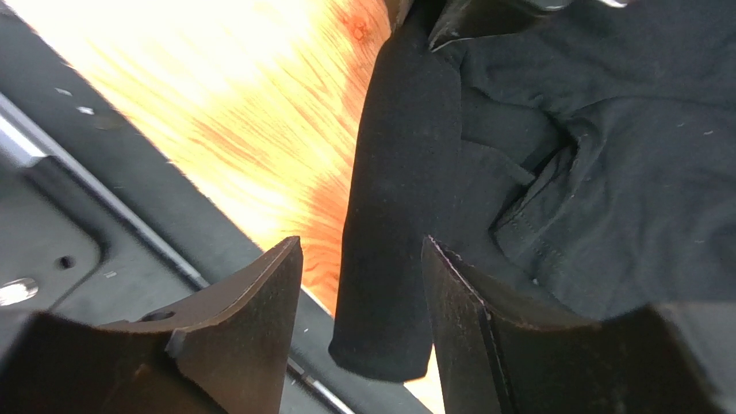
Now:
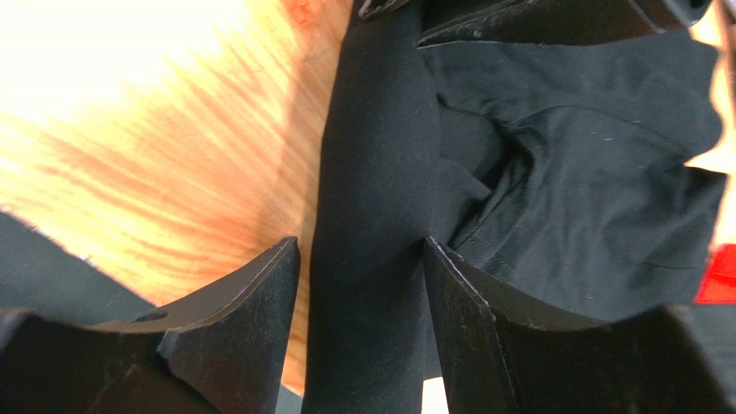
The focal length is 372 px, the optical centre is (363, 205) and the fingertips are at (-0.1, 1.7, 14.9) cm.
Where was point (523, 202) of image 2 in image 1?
[567, 188]
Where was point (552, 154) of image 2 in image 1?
[604, 143]
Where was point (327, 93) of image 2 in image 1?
[365, 91]
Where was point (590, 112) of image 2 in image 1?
[673, 102]
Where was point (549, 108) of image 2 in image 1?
[608, 99]
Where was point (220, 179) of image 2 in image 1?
[294, 152]
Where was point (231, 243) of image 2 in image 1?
[299, 199]
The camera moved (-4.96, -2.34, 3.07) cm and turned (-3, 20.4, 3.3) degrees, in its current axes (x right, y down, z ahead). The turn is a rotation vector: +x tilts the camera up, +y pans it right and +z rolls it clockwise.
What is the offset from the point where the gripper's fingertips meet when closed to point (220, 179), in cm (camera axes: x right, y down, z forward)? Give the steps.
Match in image 1: (294, 152)
Lens distortion: small
Corrected for the turn = (294, 152) rotated by (3, -20.4, -3.3) degrees = (135, 131)
Shift in x = 135 - 220 = -85 px
Pixels from centre = 135 - 363 = -228 px
Depth = (focal length · move right - pixels from centre · move ahead) / shift = (372 · (-4.96) - (-228) · 3.07) / (-85) = (-1845.12 - (-699.96)) / (-85) = -1145.16 / (-85) = 13.5 cm
Right of the camera = (x - centre x) · depth / focal length = (220 - 363) · 13.5 / 372 = -5.2 cm
Down from the camera = (y - centre y) · depth / focal length = (179 - 205) · 13.5 / 372 = -0.9 cm
From the fingertips = (right, down, depth) - fingertips = (-5.2, -0.9, 13.5) - (-0.1, 1.7, 14.9) = (-5.1, -2.6, -1.4) cm
Would the fingertips close on that exact spot? no
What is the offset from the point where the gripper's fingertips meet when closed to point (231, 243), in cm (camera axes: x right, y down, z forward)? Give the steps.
Match in image 1: (299, 199)
Lens distortion: small
Corrected for the turn = (299, 199) rotated by (3, -20.4, -3.3) degrees = (146, 186)
Shift in x = 146 - 231 = -85 px
Pixels from centre = 146 - 363 = -217 px
Depth = (focal length · move right - pixels from centre · move ahead) / shift = (372 · (-4.96) - (-217) · 3.07) / (-85) = (-1845.12 - (-666.19)) / (-85) = -1178.93 / (-85) = 13.9 cm
Right of the camera = (x - centre x) · depth / focal length = (231 - 363) · 13.9 / 372 = -4.9 cm
Down from the camera = (y - centre y) · depth / focal length = (243 - 205) · 13.9 / 372 = 1.4 cm
From the fingertips = (right, down, depth) - fingertips = (-4.9, 1.4, 13.9) - (-0.1, 1.7, 14.9) = (-4.8, -0.3, -1.0) cm
Would the fingertips close on that exact spot? maybe
